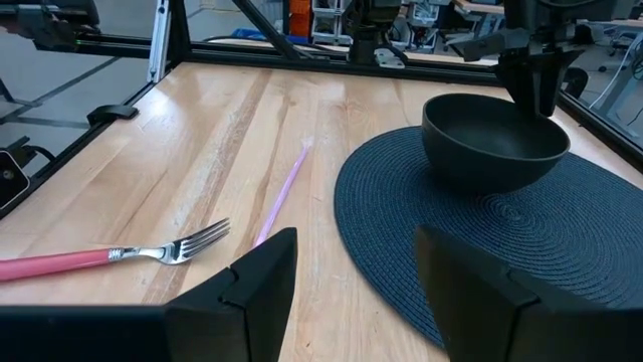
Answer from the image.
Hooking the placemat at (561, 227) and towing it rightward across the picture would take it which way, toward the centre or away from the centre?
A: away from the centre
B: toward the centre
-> A: away from the centre
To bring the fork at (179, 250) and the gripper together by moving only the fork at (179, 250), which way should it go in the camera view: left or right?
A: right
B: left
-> A: right
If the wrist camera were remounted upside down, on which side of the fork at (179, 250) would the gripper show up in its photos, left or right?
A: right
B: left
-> B: left
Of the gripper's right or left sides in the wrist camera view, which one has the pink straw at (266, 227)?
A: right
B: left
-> B: left
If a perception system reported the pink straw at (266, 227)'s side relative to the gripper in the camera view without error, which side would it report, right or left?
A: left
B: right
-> A: left
